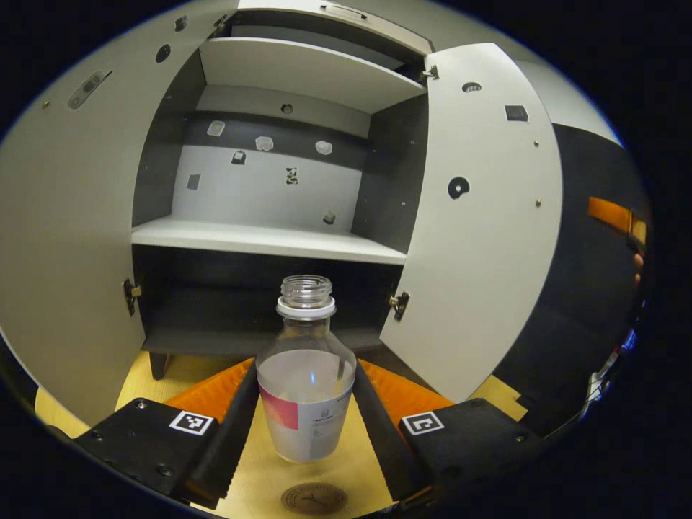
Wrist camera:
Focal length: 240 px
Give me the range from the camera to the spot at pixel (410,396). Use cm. 9.5 centimeters
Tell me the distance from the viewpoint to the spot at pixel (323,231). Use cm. 53.9 centimeters
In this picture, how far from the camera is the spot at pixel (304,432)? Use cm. 10.2 centimeters
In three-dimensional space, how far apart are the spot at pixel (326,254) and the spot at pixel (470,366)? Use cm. 27.3 centimeters
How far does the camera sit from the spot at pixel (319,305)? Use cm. 10.7 centimeters
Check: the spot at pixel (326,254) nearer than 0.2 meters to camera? no
